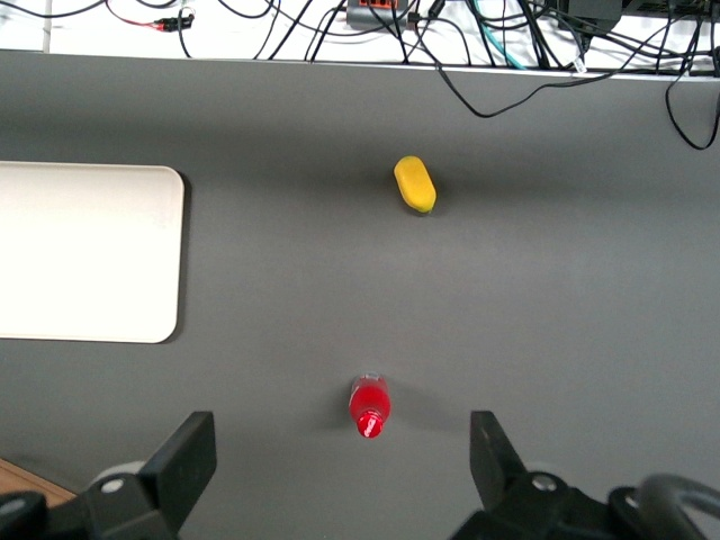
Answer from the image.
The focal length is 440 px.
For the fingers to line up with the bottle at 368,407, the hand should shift 11 millimetres to the right.
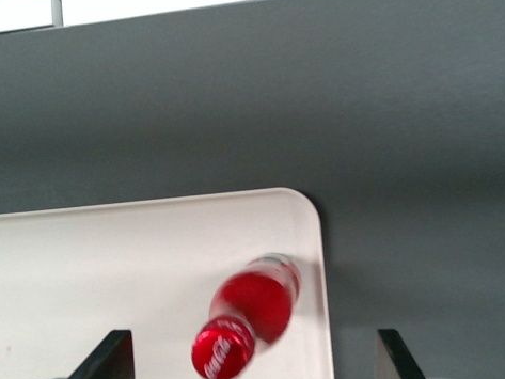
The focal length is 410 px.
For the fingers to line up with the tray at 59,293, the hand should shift 196 millimetres to the left.
